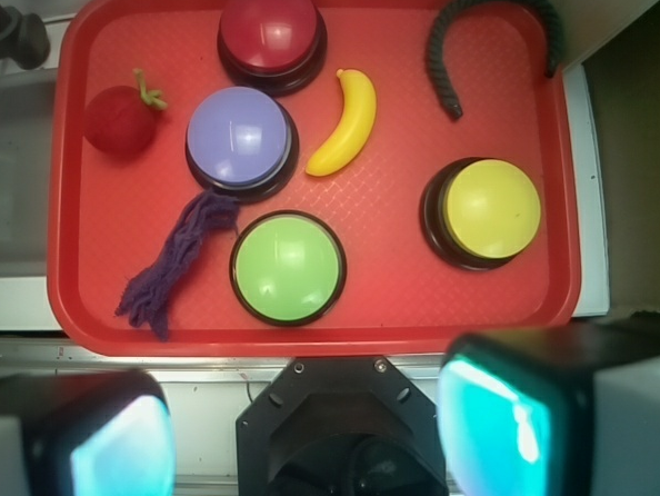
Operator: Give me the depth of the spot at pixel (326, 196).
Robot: 28.4 cm
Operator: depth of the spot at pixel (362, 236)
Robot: 28.4 cm
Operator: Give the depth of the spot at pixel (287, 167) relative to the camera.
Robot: 26.7 cm
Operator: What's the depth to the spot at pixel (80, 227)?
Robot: 26.8 cm
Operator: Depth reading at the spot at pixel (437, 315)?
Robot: 28.4 cm
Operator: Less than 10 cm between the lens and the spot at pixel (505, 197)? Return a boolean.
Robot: false
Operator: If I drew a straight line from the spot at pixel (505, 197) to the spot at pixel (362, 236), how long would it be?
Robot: 10.4 cm
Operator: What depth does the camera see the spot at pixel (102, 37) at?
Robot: 28.1 cm
